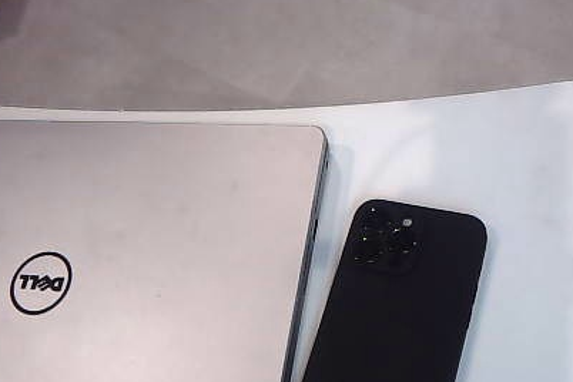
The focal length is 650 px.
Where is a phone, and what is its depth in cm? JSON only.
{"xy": [388, 345], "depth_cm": 34.6}
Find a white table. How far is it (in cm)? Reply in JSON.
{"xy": [559, 339], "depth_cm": 34.9}
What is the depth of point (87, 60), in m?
1.443
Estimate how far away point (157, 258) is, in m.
0.389
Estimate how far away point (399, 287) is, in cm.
36.4
